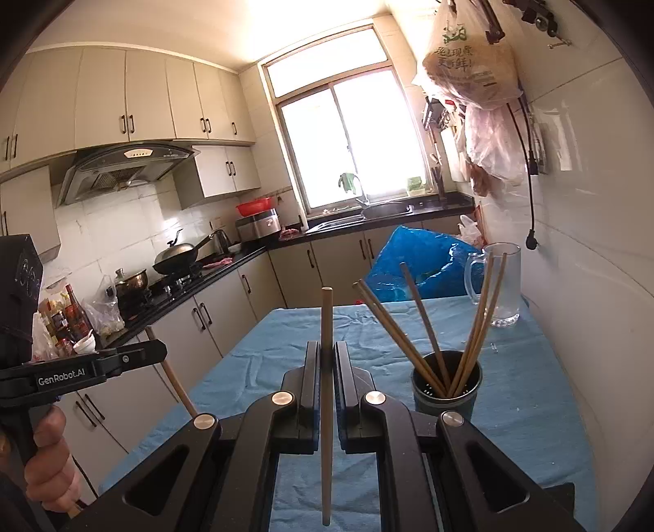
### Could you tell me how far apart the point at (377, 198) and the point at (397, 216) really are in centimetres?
66.1

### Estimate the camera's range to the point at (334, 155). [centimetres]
200.8

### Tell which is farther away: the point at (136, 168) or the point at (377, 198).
point at (377, 198)

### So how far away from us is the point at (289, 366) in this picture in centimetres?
49.4

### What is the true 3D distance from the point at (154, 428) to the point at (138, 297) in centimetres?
96.9

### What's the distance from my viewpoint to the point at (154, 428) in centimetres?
35.6

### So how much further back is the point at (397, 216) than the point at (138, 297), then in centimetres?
37.9

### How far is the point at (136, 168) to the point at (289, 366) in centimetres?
140.0

